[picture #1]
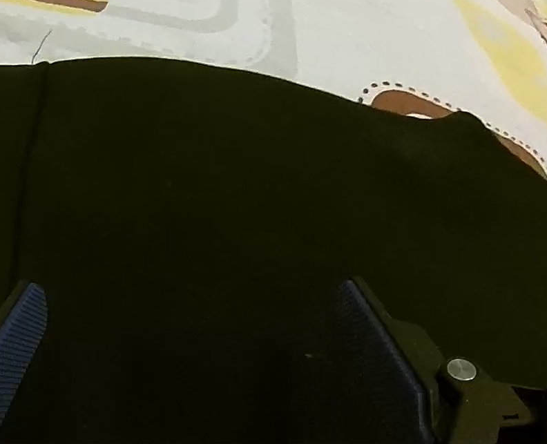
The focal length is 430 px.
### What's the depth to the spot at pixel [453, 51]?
37.1 centimeters

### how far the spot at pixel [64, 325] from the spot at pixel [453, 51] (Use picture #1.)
40.4 centimeters

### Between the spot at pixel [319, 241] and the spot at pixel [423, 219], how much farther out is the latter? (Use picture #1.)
3.7 centimeters

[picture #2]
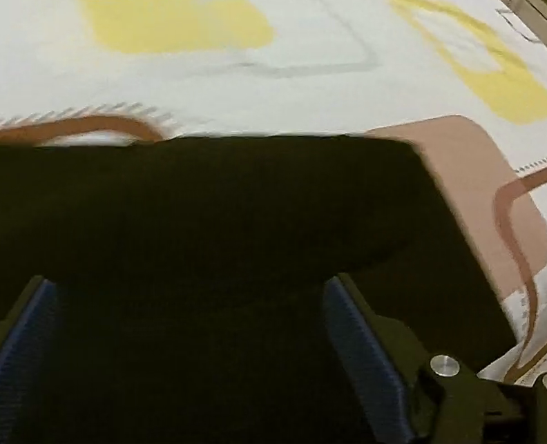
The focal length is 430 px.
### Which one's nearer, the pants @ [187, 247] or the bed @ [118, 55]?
the pants

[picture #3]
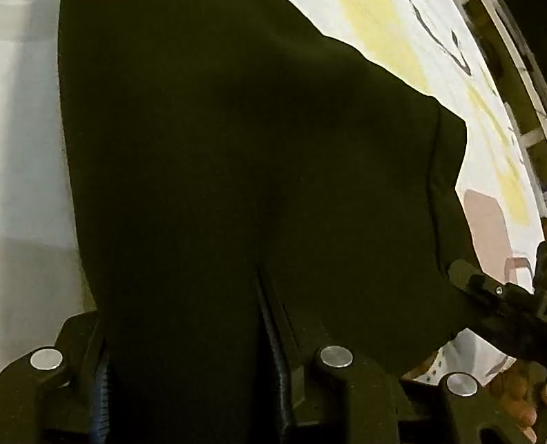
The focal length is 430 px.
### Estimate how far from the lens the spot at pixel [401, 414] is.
7.7 centimeters

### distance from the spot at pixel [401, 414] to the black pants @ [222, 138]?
9.7 centimeters

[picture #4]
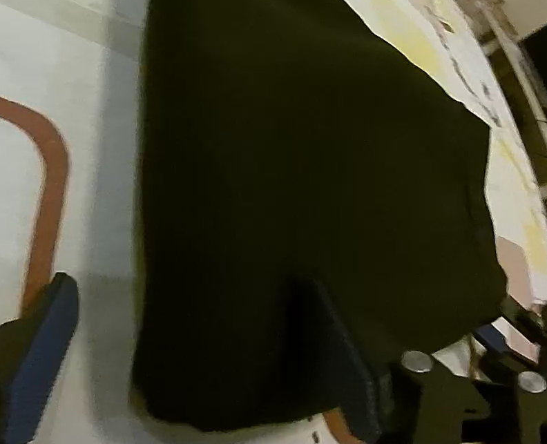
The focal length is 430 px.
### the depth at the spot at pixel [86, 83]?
13.6 centimeters

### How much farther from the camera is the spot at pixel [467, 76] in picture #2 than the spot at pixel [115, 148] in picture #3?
33.5 centimeters

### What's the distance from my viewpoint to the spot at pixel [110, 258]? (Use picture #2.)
17.9 centimeters

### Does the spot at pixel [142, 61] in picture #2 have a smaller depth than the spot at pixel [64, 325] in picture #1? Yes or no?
no

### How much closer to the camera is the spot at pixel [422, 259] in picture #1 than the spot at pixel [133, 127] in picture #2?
7.1 centimeters

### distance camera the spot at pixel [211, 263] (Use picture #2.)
19.4 centimeters

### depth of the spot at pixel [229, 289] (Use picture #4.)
11.2 centimeters

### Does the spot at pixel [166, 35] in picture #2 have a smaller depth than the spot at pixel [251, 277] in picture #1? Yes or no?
no

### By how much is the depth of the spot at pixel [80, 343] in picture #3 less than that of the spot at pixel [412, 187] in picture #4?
11.0 centimeters

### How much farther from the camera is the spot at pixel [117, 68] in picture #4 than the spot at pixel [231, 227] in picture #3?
2.8 centimeters

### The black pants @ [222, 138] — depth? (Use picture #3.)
13.3 centimeters

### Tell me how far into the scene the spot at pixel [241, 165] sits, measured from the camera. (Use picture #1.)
17.4 centimeters

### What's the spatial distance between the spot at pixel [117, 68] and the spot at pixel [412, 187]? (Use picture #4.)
14.4 centimeters

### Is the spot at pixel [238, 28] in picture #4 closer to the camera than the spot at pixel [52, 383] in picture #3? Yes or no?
no

